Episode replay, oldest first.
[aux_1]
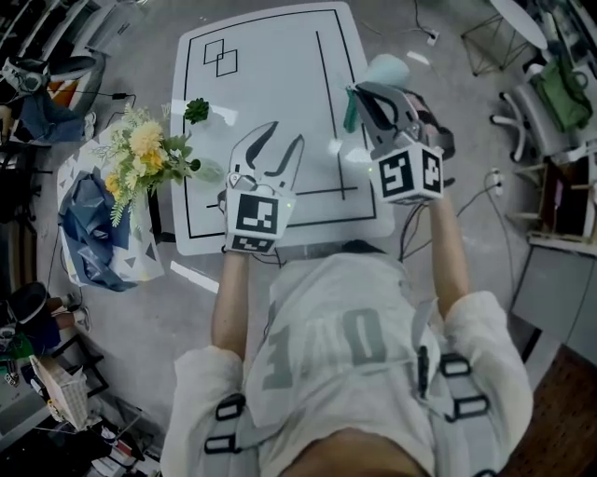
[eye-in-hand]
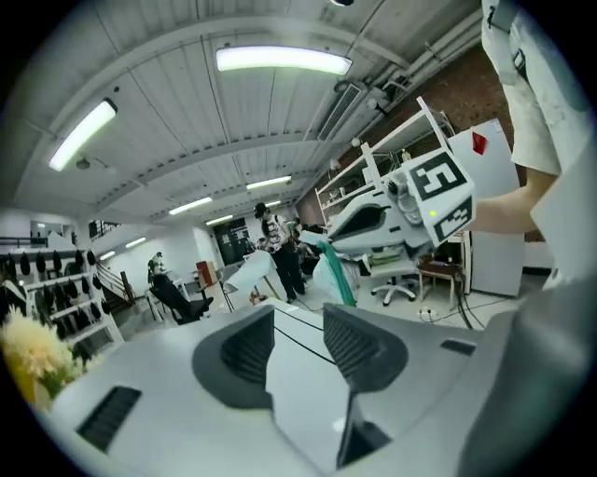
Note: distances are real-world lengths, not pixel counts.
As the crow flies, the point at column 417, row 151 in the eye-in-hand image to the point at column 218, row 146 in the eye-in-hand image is 3.16 m.
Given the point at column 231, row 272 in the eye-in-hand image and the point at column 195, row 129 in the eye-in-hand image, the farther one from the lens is the point at column 231, row 272 in the eye-in-hand image.
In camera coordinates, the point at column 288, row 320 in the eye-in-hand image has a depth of 0.47 m.
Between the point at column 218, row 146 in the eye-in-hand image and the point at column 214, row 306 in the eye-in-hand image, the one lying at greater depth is the point at column 214, row 306 in the eye-in-hand image.
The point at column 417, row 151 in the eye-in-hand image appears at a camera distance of 1.47 m.
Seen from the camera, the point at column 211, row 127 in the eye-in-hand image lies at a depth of 1.55 m.
